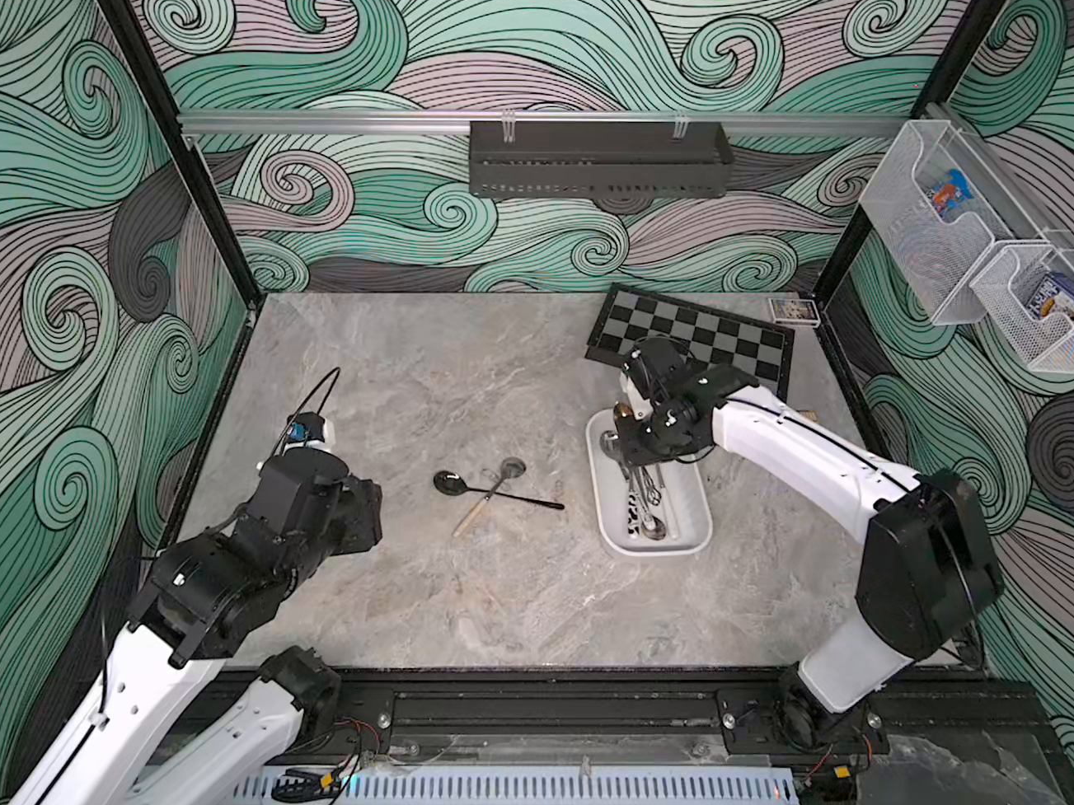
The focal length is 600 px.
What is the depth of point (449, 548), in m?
0.898
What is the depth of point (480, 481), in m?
0.969
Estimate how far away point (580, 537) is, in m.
0.910
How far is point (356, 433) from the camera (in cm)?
103.5
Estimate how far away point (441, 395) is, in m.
1.083
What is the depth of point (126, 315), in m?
0.878
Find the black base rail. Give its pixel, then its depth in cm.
(340, 719), 74.1 cm
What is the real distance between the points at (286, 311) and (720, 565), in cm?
92.3
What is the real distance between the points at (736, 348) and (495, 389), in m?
0.449
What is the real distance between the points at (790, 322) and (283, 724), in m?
1.059
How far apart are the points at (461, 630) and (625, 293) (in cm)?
68.8
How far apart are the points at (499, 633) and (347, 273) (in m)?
0.755
